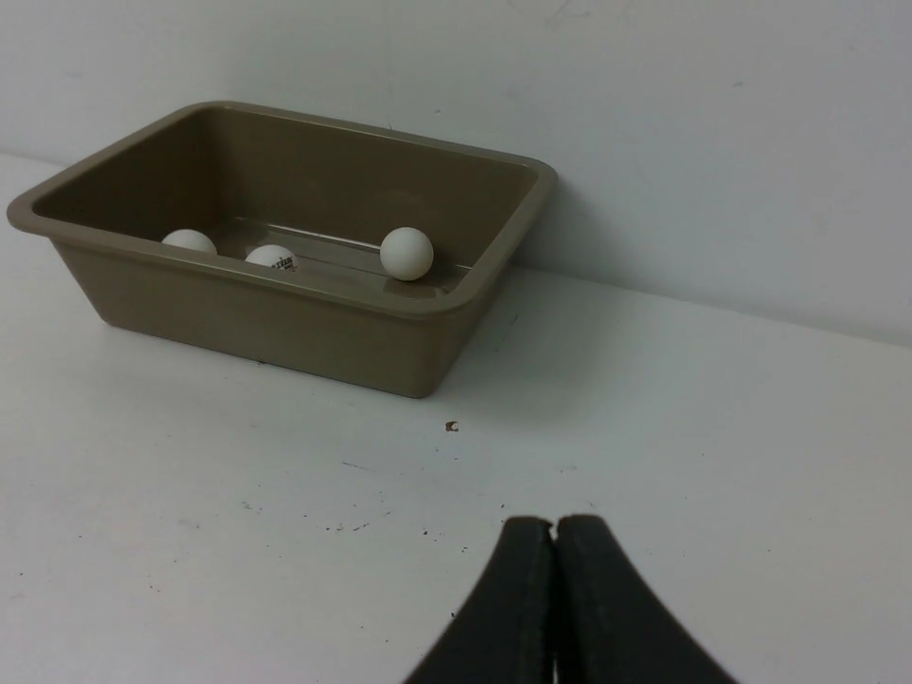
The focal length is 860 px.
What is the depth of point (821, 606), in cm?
43.6
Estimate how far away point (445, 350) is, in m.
0.52
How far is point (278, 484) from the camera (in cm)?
48.0
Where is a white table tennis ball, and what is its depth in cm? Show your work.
Pixel: (408, 253)
Edges: (380, 254), (433, 254)
Apparent span = 433 - 380 = 53 px
True span ~ 4.0 cm
Depth = focal length * true span / apparent span = 860 * 4.0 / 53 = 64.9 cm
